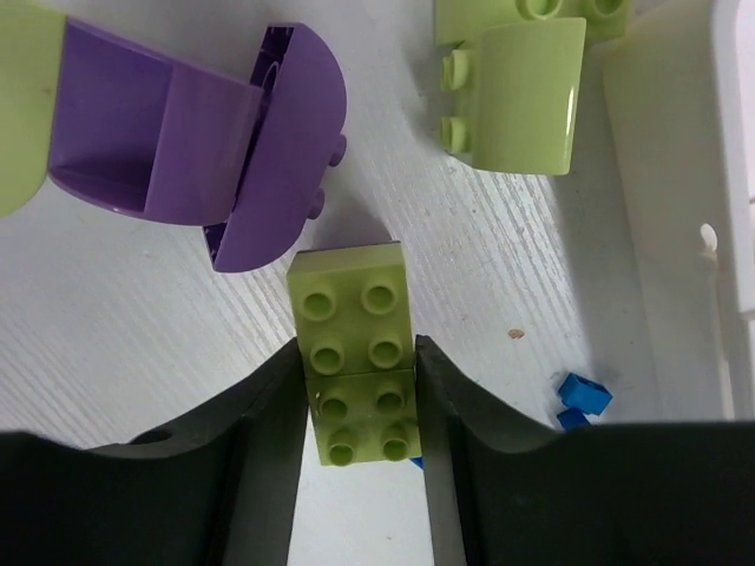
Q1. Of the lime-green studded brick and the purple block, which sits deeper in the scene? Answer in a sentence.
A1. That's the lime-green studded brick.

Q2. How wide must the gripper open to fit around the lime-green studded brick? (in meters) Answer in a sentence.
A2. It measures about 0.031 m.

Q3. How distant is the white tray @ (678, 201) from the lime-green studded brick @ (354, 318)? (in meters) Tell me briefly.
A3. Looks like 0.087 m.

